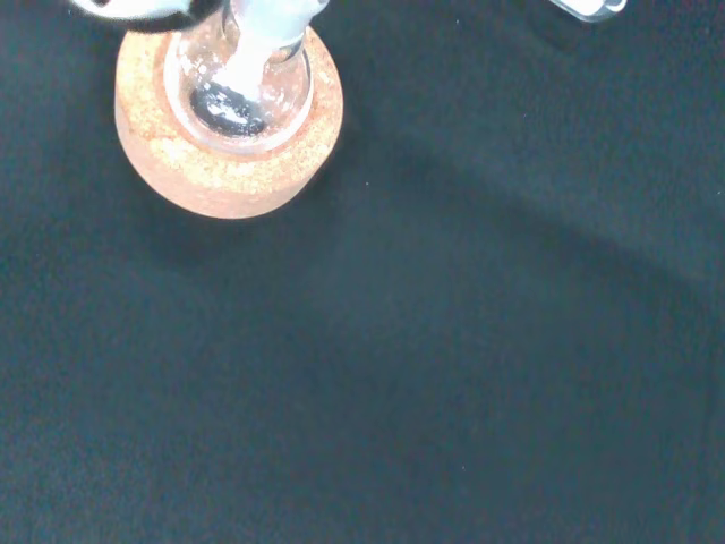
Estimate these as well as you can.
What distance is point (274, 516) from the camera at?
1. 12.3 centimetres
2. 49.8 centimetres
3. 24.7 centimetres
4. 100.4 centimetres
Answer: 3
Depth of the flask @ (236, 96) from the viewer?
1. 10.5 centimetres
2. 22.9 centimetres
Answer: 2
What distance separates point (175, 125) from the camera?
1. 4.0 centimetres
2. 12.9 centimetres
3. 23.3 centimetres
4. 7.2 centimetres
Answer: 3
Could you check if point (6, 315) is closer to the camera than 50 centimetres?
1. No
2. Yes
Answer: 2
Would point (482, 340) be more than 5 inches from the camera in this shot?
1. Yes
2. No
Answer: 1
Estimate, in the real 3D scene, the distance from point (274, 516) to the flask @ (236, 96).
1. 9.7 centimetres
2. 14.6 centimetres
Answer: 2
